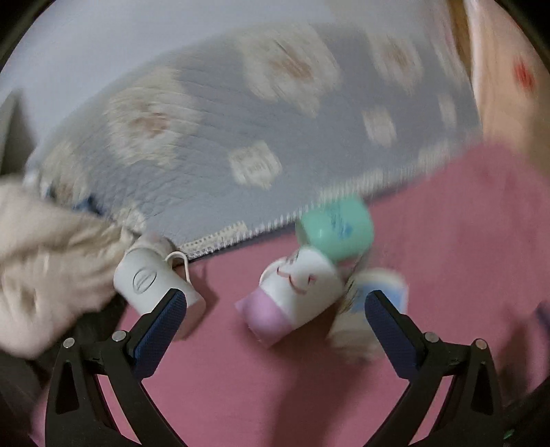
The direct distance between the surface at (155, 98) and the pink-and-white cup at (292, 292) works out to 39.6 centimetres.
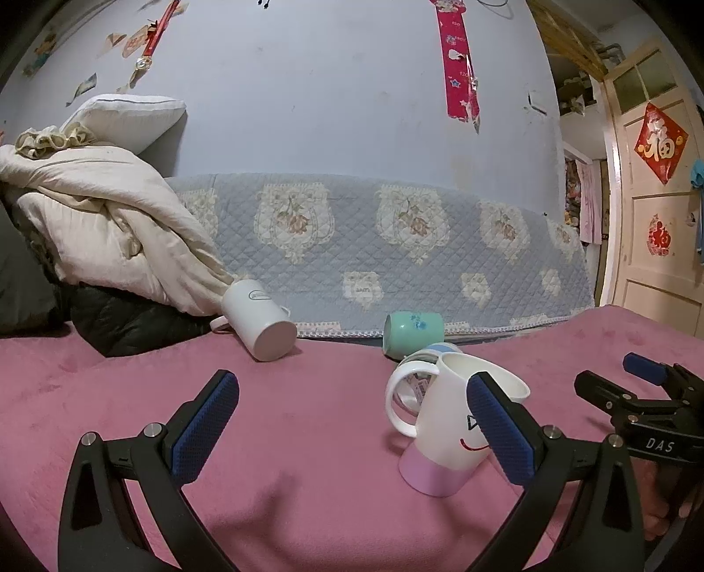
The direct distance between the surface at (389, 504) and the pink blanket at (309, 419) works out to 12.3 centimetres.
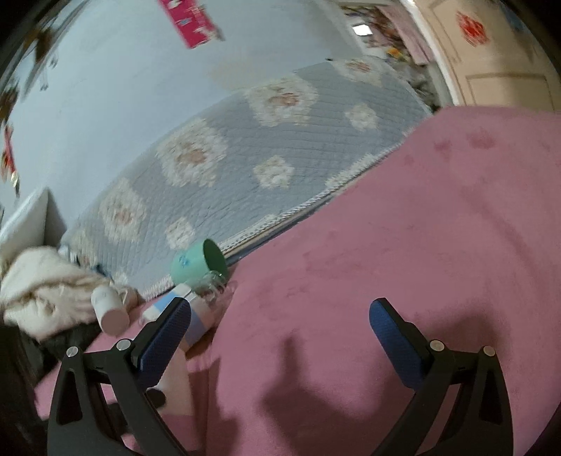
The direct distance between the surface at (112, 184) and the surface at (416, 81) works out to 268.1 centimetres.
